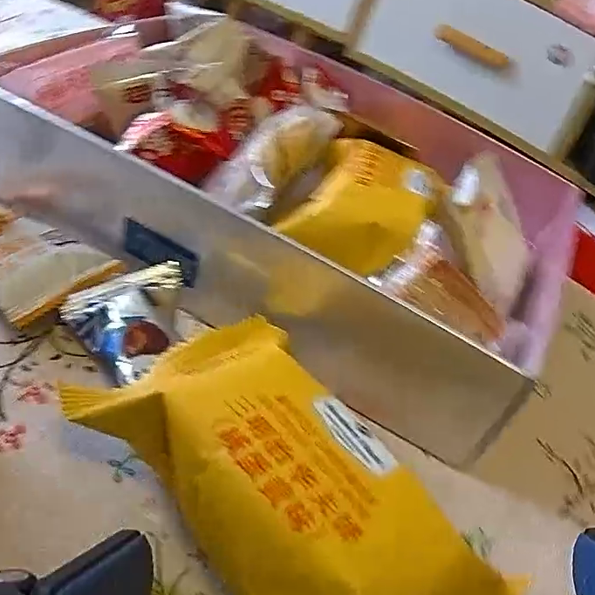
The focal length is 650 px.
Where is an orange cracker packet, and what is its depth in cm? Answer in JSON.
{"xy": [17, 253], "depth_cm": 18.7}
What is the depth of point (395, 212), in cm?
22.7
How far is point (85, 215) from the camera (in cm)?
21.2
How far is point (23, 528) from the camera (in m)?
0.14
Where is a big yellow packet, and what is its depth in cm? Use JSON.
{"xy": [297, 490], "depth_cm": 13.5}
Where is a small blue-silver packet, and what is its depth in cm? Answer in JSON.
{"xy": [123, 324], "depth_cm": 18.0}
